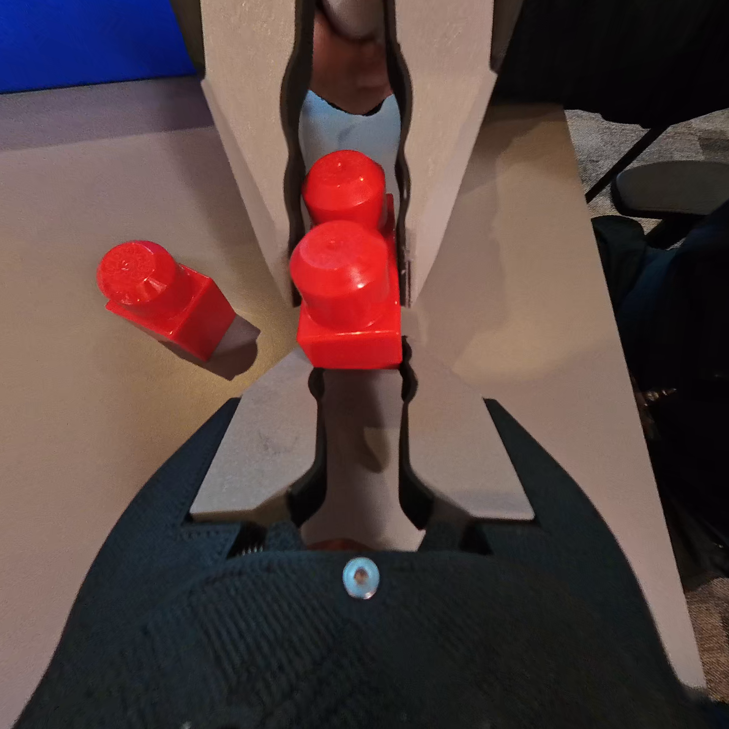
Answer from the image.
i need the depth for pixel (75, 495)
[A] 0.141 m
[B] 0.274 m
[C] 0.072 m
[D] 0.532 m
A
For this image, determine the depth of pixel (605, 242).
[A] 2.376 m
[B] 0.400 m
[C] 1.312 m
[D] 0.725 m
B
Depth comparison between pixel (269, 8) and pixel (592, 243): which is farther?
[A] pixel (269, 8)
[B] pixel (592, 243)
B
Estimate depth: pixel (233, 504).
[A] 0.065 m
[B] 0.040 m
A
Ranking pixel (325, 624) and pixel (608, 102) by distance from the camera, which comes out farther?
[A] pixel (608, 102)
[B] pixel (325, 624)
A
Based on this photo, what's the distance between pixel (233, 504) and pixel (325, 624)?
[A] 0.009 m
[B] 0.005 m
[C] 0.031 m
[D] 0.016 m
C
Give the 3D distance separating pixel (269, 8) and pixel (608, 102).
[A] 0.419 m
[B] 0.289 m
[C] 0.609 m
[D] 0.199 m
B
